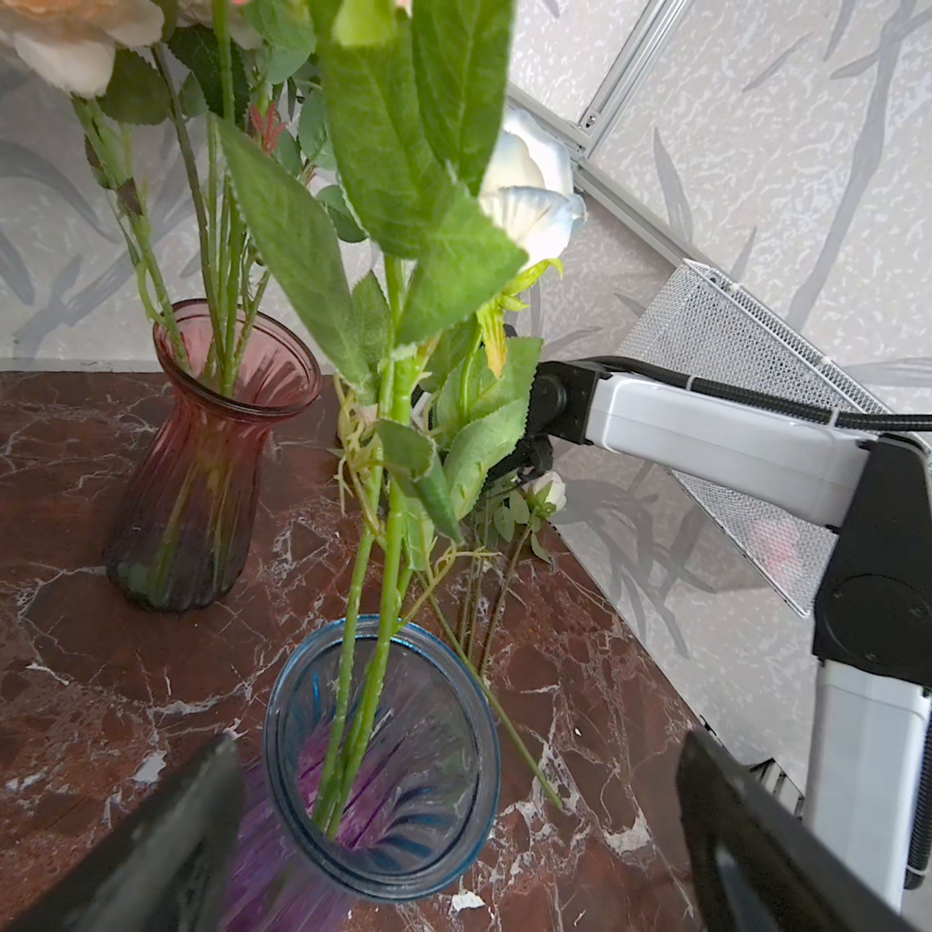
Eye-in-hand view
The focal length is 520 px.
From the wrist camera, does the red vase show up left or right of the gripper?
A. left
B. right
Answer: A. left
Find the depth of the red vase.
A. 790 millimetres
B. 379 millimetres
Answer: B. 379 millimetres
